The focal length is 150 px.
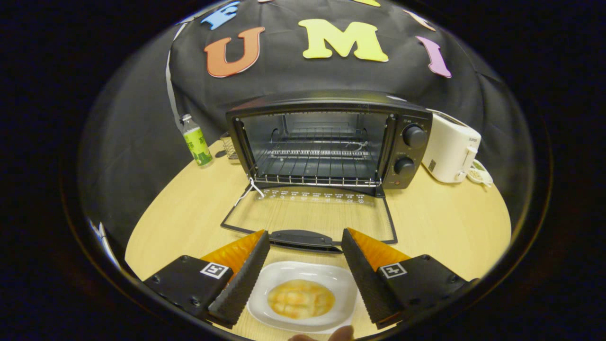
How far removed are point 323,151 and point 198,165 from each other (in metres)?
0.420

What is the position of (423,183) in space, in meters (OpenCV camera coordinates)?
(0.277, 0.019, 0.295)

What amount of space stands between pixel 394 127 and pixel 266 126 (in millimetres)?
273

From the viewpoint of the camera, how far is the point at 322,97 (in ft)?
0.678

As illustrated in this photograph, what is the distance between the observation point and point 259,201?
0.306 metres

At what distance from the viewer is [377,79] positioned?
1.425 ft

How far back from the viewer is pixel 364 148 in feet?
1.118

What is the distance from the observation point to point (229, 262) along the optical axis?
8.0 cm

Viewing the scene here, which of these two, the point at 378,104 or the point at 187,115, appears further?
the point at 187,115

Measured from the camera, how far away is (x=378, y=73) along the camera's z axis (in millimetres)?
416

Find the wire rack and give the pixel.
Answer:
(317, 163)

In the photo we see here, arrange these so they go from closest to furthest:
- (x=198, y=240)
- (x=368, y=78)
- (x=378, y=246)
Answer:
(x=378, y=246), (x=198, y=240), (x=368, y=78)

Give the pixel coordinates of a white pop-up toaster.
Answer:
[450, 149]

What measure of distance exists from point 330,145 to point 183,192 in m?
0.452

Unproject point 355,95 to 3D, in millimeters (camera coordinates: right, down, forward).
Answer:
(83, -160, 223)

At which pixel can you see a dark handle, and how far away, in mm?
[302, 238], 183 mm

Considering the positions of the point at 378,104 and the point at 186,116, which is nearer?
the point at 378,104

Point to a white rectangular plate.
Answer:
[303, 296]

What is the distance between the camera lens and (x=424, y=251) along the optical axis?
0.167 meters

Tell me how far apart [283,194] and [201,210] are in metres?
0.205

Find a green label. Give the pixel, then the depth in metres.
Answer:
[196,141], 0.371 metres

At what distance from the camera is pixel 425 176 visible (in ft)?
1.032
